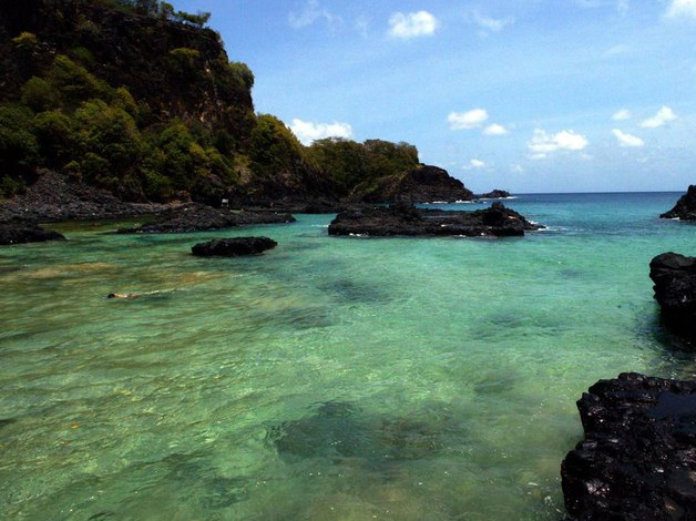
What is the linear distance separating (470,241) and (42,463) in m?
25.6

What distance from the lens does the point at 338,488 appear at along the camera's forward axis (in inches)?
156

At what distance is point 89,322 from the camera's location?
9.48 metres

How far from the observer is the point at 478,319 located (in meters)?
9.81

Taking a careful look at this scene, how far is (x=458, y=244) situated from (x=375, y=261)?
27.1 feet

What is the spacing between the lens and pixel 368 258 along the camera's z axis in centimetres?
2000

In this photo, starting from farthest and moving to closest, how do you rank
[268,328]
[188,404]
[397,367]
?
[268,328]
[397,367]
[188,404]

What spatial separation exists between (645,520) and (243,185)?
71008 millimetres

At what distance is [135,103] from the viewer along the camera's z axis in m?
65.7

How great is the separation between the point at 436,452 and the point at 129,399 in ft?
13.1

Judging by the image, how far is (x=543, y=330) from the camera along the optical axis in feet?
29.3

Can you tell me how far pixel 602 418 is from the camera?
14.6 ft

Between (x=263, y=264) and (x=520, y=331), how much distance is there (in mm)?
11878

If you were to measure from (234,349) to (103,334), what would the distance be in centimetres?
289

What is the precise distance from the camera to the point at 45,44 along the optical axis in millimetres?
59501

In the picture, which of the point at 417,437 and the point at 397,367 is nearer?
the point at 417,437

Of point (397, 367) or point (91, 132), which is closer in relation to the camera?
point (397, 367)

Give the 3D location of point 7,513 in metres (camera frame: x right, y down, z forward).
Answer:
(-2.82, 2.09, 3.63)

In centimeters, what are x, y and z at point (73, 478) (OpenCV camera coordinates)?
(-256, 203, 411)

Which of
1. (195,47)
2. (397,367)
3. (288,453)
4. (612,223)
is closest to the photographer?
(288,453)

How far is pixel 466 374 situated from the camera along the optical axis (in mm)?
6718

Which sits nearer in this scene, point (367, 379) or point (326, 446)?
point (326, 446)

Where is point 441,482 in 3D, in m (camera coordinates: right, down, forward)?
(0.85, 2.01, 4.02)
